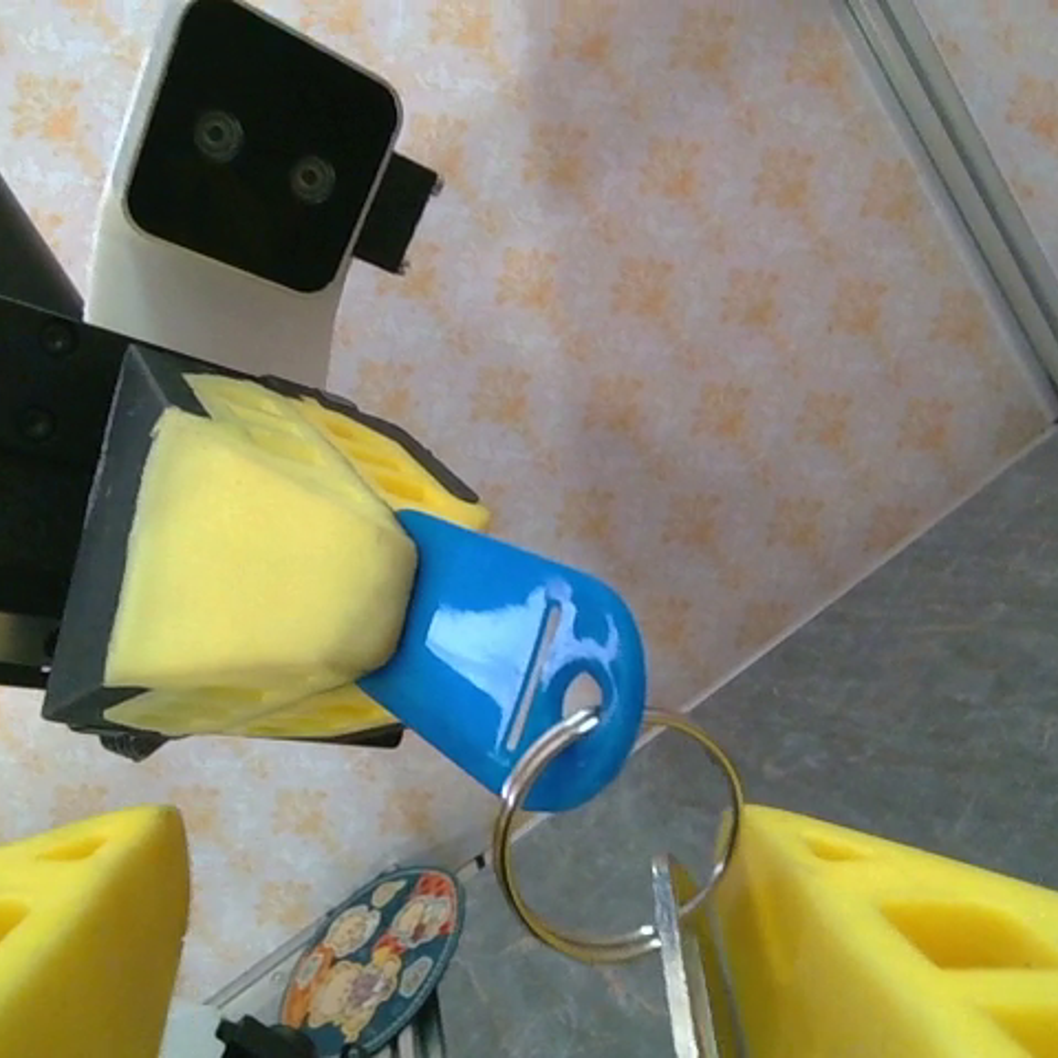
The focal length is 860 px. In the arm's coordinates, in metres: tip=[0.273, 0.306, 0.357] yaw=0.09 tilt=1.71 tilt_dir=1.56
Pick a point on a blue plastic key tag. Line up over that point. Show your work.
Blue plastic key tag: at (519, 640)
Where the gripper would land: below the picture
Offset right in the picture ≈ 0.021 m
Offset up in the picture ≈ -0.006 m (measured in the arm's xy plane; from this camera angle, the point appears above the landing spot)
Picture right, in the arm's axes = (cos(yaw), sin(yaw)) = (cos(0.09), sin(0.09)) = (0.996, 0.090)
Picture up, in the arm's axes = (-sin(yaw), cos(yaw)) = (-0.090, 0.996)
Move = offset right × picture right + offset up × picture up = 0.021 × (0.996, 0.090) + (-0.006) × (-0.090, 0.996) = (0.021, -0.004) m
Goal = tip + move = (0.273, 0.306) + (0.021, -0.004) = (0.294, 0.302) m
Distance to move = √(0.021² + (-0.004)²) = 0.021 m
Lined up before moving (within 0.02 m)? 0.021 ≥ 0.02, so no
